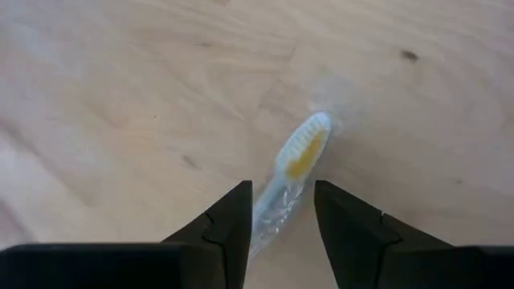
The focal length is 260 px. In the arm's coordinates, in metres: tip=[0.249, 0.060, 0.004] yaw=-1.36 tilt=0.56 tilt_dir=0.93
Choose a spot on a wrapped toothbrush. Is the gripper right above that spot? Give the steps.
Wrapped toothbrush: at (290, 181)
Going straight down, the gripper lands at: (292, 187)
Offset right in the image ≈ -0.001 m
Offset up in the image ≈ 0.003 m
Image right, in the arm's axes = (cos(yaw), sin(yaw)) = (cos(-1.36), sin(-1.36)) = (0.209, -0.978)
Image up, in the arm's axes = (-sin(yaw), cos(yaw)) = (0.978, 0.209)
Move = offset right × image right + offset up × image up = -0.001 × (0.209, -0.978) + 0.003 × (0.978, 0.209) = (0.003, 0.002) m
Target = tip + move = (0.249, 0.060) + (0.003, 0.002) = (0.252, 0.062) m
Length of the move = √(0.003² + 0.002²) = 0.004 m
Lined up (within 0.02 m)? 0.004 < 0.02, so yes
